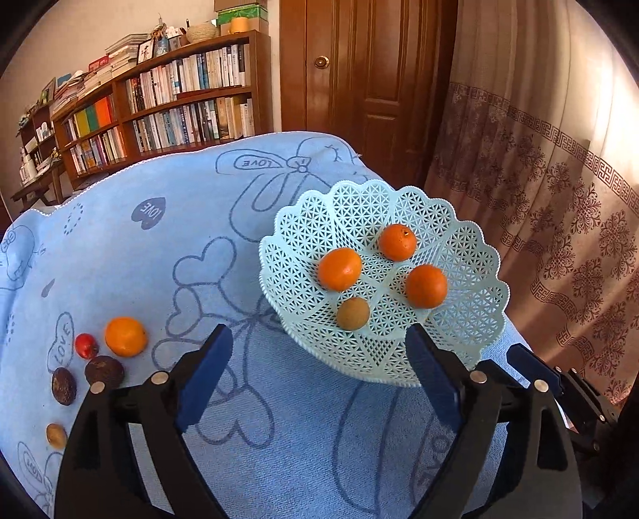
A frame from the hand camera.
estimated depth of the bookshelf at pixel (127,121) ... 87.7 cm.
the pale blue lattice basket at pixel (351,215) camera distance ... 26.3 cm.
true width of the small brownish-yellow round fruit at pixel (354,312) ... 2.6 cm.
the blue towel at pixel (158,244) camera range ... 25.5 cm.
